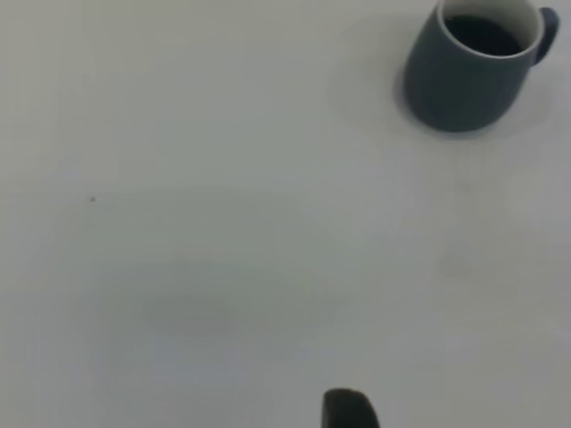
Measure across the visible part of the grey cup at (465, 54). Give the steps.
Physical size ≈ 8.9 cm
Opposite edges: (421, 30), (521, 85)
Apparent size = √((521 - 421)² + (85 - 30)²) = 114 px
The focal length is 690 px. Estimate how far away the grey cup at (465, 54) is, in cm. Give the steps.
Depth = focal length × physical size / apparent size = 690 × 8.9 / 114 = 53.9 cm
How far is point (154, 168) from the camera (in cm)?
57.4
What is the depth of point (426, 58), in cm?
54.8
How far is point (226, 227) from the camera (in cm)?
55.2
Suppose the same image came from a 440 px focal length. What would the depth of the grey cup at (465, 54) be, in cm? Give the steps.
Depth = focal length × physical size / apparent size = 440 × 8.9 / 114 = 34.4 cm
